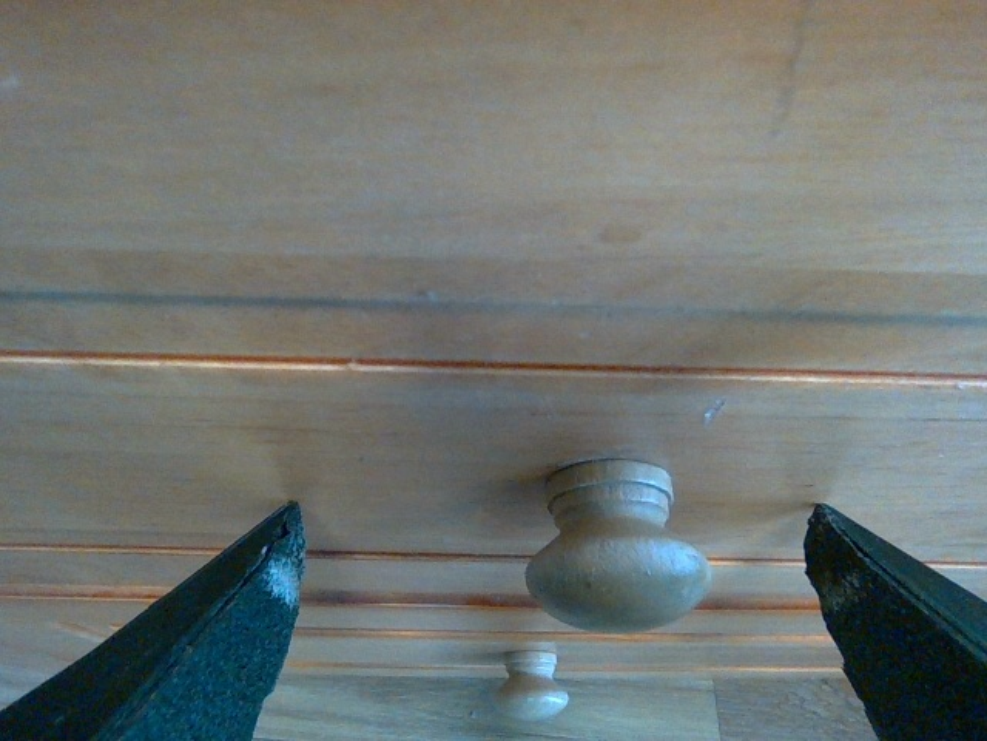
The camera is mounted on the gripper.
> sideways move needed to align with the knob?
0.8 cm to the right.
